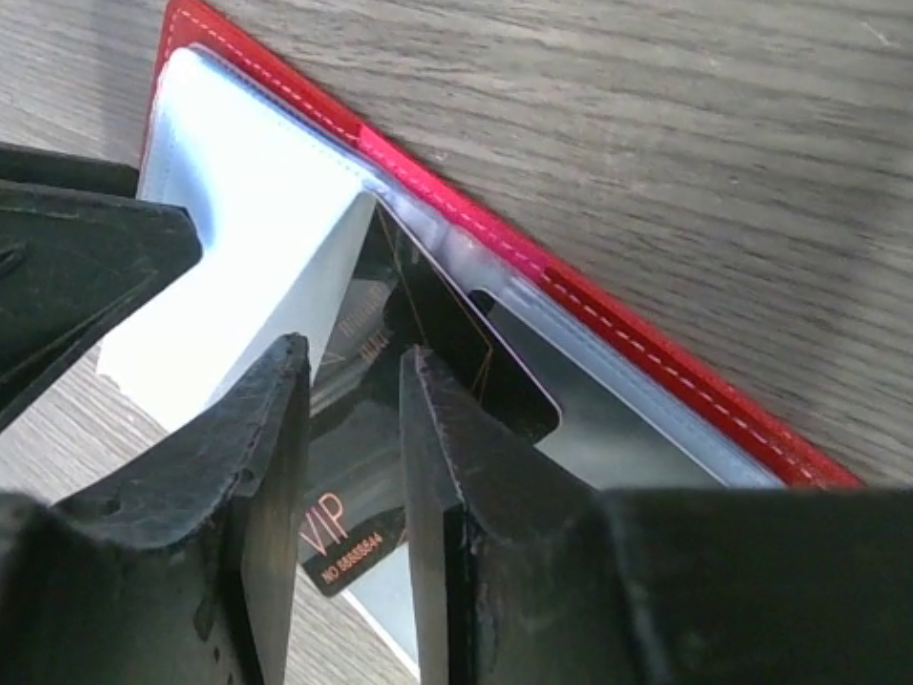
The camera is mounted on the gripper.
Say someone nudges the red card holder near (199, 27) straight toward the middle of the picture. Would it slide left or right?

right

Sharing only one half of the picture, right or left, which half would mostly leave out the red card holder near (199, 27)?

right

